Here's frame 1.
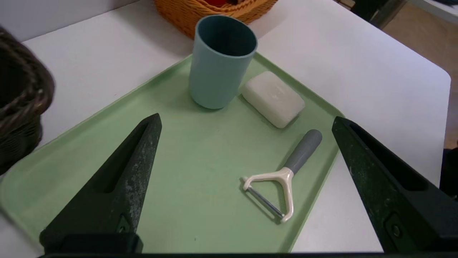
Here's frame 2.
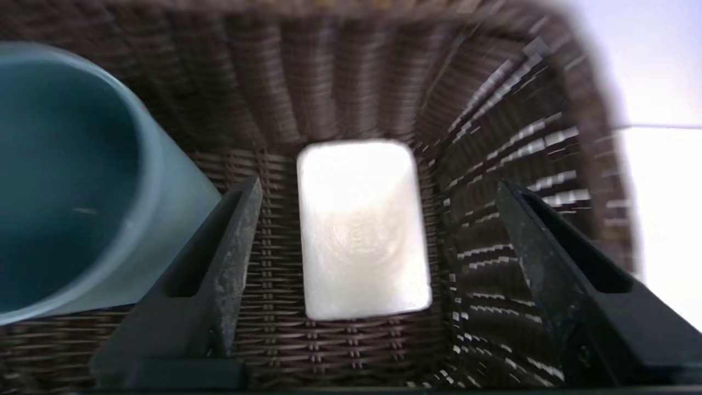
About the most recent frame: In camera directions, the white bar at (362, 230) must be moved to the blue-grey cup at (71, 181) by 120 mm to the left, 23 mm up and 29 mm back.
